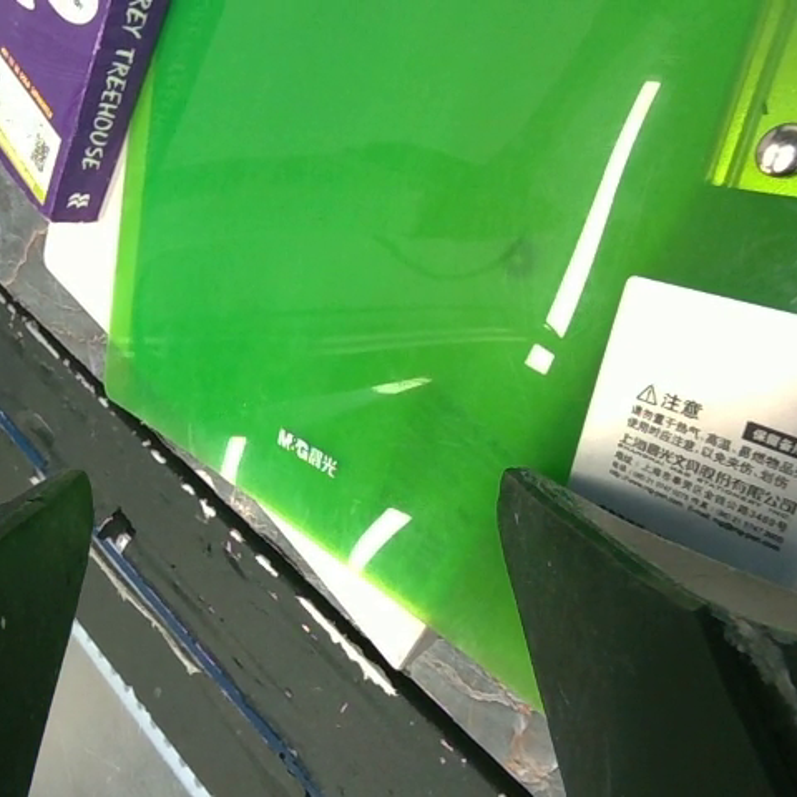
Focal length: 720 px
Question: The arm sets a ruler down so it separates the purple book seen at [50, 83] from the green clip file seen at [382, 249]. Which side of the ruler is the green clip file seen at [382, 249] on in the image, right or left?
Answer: Right.

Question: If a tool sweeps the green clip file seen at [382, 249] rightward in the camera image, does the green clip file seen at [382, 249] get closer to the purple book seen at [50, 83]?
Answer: No.

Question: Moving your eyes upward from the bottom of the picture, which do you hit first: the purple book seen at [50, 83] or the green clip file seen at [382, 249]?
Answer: The green clip file.

